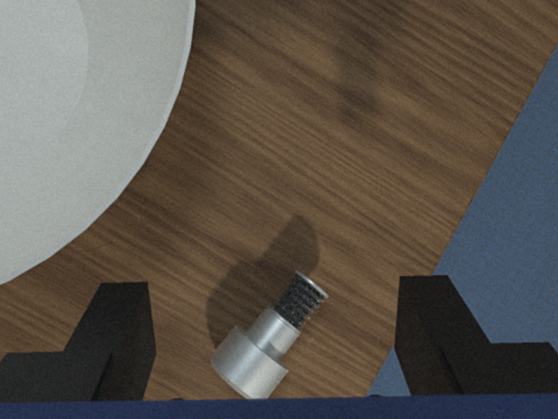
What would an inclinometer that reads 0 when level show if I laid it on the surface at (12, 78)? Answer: 0 deg
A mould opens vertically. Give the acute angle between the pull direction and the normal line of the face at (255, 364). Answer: 8 deg
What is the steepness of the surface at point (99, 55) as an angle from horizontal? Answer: 51 deg
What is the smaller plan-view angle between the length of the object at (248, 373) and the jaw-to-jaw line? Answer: 49 deg
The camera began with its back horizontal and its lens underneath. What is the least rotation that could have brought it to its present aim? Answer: 12 deg
